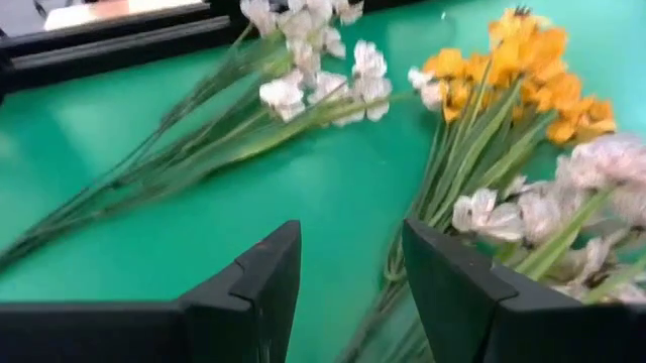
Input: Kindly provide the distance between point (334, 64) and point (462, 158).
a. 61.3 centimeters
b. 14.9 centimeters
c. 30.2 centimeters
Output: b. 14.9 centimeters
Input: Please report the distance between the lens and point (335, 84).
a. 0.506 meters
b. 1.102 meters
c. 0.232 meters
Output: c. 0.232 meters
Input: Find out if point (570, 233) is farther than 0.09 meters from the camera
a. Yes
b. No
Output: a. Yes
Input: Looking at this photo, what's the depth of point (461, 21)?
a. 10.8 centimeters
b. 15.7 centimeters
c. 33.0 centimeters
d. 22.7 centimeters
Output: c. 33.0 centimeters
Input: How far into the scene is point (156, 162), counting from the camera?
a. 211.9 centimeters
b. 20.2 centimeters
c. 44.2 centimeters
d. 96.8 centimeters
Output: b. 20.2 centimeters
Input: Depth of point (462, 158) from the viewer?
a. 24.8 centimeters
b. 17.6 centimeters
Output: b. 17.6 centimeters
